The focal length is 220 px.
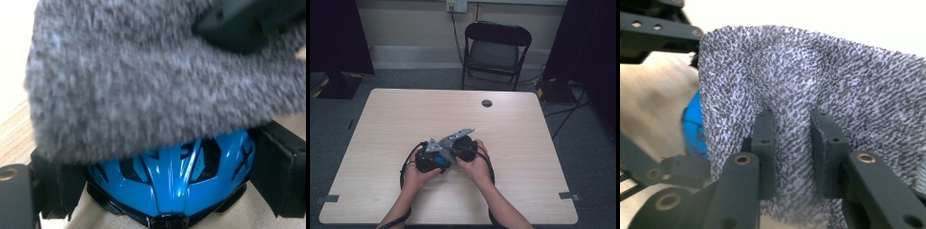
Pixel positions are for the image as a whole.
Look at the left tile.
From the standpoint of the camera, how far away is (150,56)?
0.069 metres

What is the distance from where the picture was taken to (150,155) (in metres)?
0.077

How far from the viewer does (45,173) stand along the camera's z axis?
6.1cm

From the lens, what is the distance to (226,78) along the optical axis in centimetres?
7.0

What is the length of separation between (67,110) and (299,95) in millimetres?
72

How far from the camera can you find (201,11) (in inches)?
2.89

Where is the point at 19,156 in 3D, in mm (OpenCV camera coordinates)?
(-64, 20, 103)

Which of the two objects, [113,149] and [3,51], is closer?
[113,149]

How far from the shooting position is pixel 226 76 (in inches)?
2.77

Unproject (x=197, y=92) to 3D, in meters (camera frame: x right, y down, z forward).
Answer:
(0.013, -0.006, 0.066)

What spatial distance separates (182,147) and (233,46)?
39 mm

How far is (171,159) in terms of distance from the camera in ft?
0.250

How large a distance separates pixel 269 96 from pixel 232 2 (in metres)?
0.031

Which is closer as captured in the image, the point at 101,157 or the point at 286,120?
the point at 101,157

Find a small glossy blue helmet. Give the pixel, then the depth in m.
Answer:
[172, 177], 0.075 m

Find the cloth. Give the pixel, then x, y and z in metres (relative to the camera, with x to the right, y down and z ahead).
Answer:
[167,69], at (0.004, -0.013, 0.067)

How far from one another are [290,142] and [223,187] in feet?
0.082

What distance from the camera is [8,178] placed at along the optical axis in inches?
2.12

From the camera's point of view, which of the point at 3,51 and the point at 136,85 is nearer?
the point at 136,85
